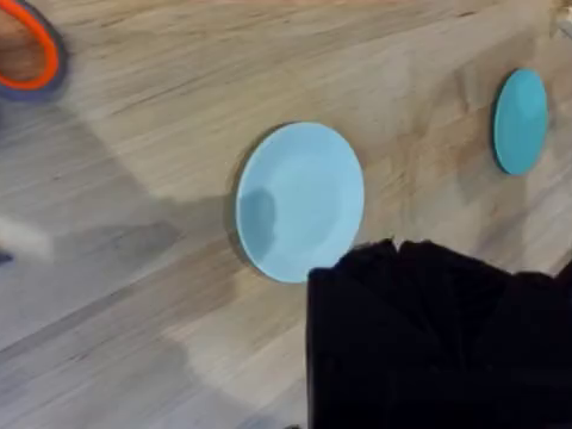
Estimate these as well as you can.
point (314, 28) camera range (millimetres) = 302
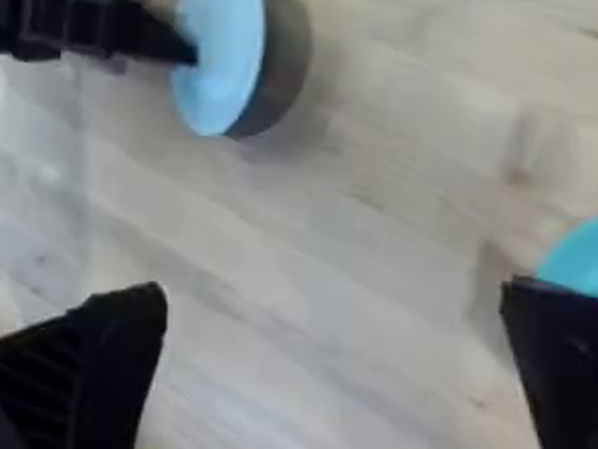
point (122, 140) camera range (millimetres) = 541
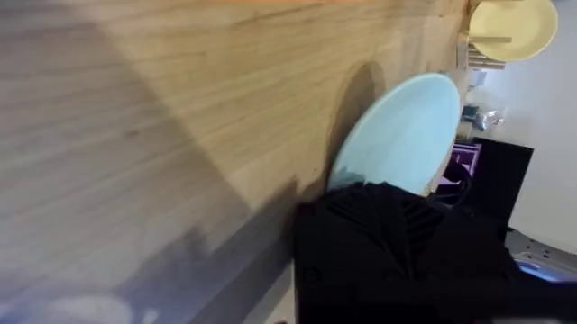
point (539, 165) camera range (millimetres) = 2191
